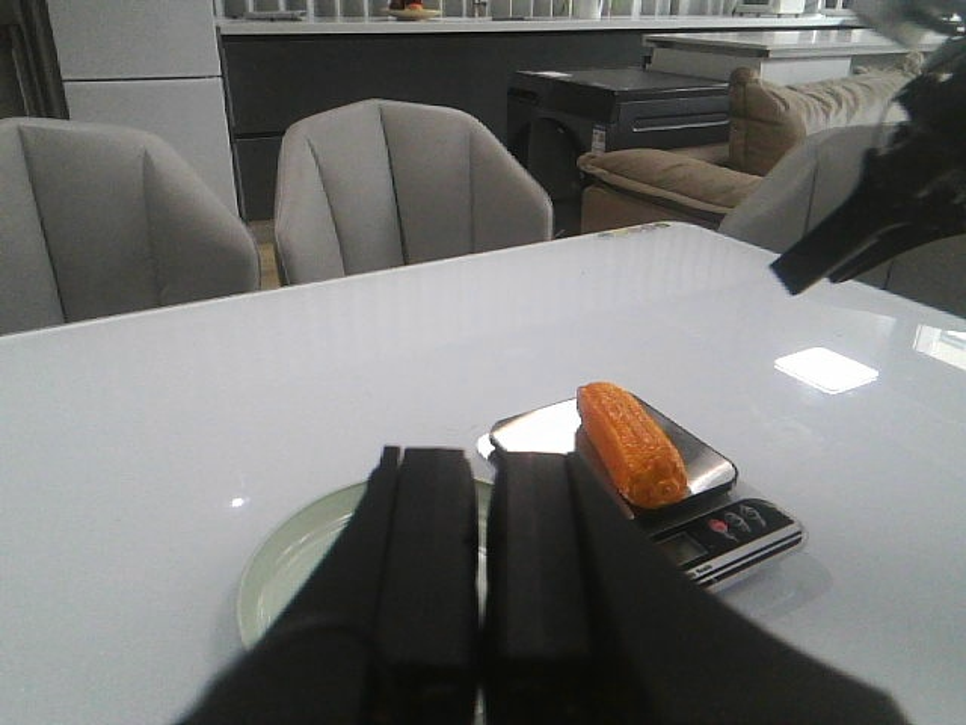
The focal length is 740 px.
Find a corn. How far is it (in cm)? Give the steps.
Pixel: (642, 461)
Edge pixels: (601, 459), (659, 427)
Span in the image = sqrt((659 - 601)^2 + (459 - 427)^2) = 66 px
Real span: about 4.4 cm
Depth = focal length * real span / span in the image = 740 * 4.4 / 66 = 49.3 cm
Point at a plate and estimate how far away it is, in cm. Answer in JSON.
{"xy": [283, 562], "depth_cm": 46.0}
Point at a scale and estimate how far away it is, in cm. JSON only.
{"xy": [716, 535], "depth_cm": 47.8}
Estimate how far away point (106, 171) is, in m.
1.040
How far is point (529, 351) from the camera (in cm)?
76.7
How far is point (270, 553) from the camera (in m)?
0.457
